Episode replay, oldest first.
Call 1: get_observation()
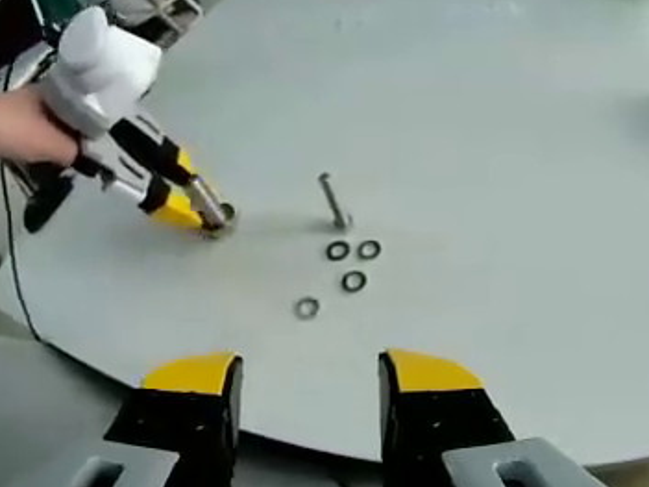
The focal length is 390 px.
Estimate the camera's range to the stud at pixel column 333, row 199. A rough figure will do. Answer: 295 millimetres
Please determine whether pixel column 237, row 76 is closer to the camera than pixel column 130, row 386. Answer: no
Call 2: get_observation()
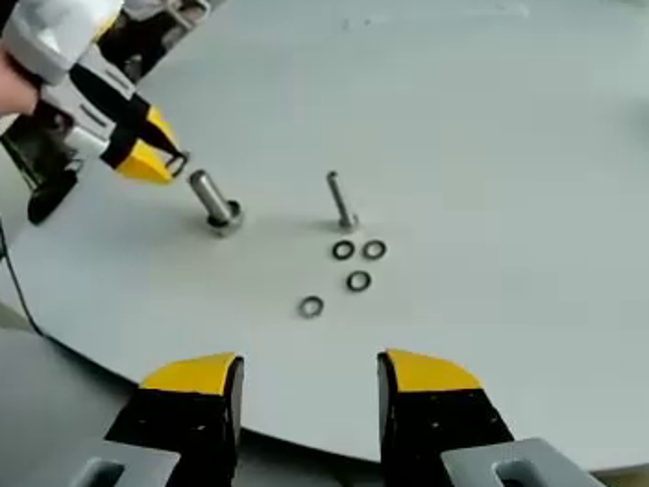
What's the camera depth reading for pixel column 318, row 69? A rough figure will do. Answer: 499 millimetres
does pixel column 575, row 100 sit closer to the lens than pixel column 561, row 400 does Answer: no
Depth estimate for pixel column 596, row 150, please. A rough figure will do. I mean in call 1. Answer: 284 millimetres
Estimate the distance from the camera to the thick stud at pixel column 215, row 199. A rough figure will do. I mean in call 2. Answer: 333 millimetres
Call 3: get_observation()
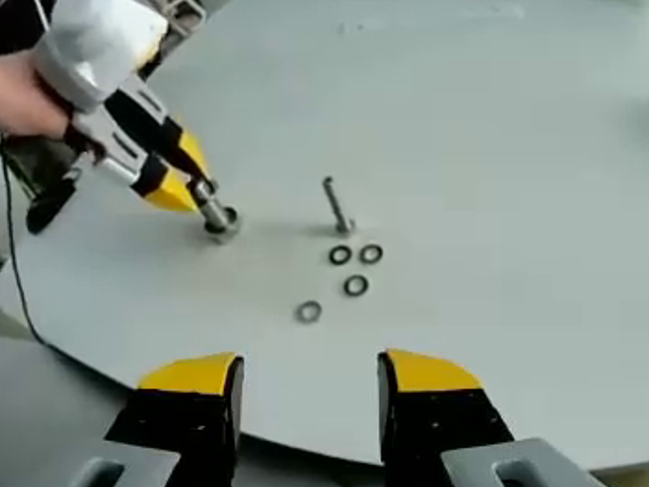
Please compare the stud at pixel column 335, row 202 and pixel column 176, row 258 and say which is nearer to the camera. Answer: the stud at pixel column 335, row 202
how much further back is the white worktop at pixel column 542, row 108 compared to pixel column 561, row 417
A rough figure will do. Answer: 151 millimetres
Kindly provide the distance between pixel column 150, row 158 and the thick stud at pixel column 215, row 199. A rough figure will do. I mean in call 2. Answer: 72 millimetres
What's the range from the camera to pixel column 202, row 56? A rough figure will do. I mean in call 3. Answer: 704 millimetres
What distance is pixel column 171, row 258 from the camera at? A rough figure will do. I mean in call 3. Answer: 367 millimetres
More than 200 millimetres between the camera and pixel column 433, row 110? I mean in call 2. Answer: yes
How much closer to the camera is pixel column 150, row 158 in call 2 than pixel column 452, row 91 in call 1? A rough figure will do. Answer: 109 millimetres
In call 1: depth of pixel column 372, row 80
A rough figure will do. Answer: 443 millimetres
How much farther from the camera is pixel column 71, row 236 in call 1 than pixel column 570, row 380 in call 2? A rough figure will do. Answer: 242 millimetres
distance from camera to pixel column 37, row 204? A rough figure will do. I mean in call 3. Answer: 493 millimetres
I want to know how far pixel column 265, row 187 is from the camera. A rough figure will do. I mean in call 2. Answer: 381 millimetres
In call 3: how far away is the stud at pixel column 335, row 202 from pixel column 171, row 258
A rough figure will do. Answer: 180 millimetres
